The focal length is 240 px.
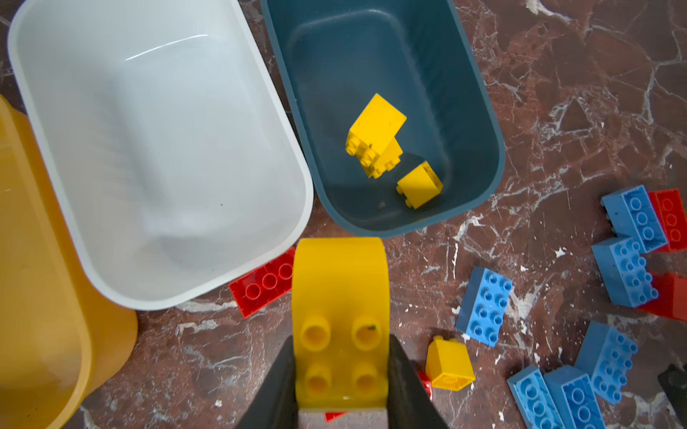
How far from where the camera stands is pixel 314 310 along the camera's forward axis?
7.7cm

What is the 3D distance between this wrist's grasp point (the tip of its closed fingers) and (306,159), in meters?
0.129

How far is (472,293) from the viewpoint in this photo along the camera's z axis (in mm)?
244

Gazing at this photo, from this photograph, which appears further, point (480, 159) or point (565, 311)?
point (565, 311)

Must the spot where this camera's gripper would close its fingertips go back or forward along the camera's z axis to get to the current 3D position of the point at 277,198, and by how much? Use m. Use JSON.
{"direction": "forward", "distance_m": 0.142}

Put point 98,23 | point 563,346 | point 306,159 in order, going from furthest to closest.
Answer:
point 563,346 → point 98,23 → point 306,159

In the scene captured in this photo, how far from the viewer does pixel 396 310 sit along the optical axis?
0.803ft

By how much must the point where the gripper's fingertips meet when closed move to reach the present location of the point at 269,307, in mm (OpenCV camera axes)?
(-69, 34, 138)

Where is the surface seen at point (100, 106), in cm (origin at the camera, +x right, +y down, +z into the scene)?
(-22.4, -9.3, 22.2)

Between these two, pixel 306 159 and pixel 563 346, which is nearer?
pixel 306 159

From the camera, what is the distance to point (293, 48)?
0.847ft

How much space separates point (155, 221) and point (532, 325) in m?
0.396

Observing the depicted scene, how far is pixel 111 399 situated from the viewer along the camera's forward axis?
0.686ft

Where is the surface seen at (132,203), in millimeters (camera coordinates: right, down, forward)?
(-191, -8, 219)

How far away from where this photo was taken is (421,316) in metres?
0.247

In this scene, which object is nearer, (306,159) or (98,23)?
(306,159)

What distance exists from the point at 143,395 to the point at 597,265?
1.579ft

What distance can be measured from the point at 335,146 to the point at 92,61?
234 mm

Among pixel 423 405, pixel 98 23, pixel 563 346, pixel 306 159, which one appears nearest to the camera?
pixel 423 405

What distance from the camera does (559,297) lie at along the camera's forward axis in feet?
0.871

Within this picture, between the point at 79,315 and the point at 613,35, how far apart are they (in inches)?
24.39

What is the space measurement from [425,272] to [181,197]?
9.97 inches

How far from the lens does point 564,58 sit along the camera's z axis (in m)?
0.303

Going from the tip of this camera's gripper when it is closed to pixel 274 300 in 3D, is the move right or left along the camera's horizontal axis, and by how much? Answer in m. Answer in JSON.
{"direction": "left", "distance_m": 0.065}

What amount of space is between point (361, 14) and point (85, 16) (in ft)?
0.822

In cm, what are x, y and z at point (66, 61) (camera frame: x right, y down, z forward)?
(-23.1, -11.9, 20.1)

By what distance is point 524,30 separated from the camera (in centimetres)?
30.1
